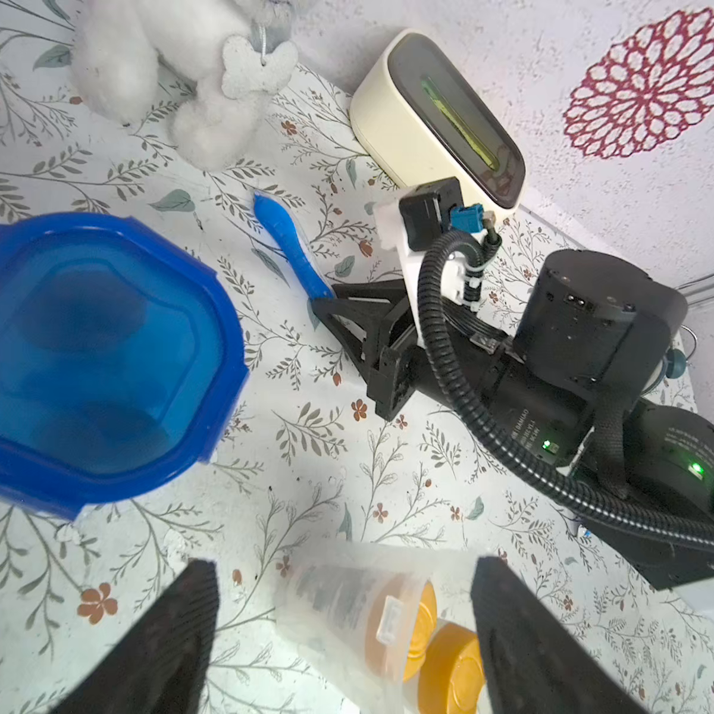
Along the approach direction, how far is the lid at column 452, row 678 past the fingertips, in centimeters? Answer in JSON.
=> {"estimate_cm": 3.7}
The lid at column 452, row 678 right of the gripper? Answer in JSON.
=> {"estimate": true}
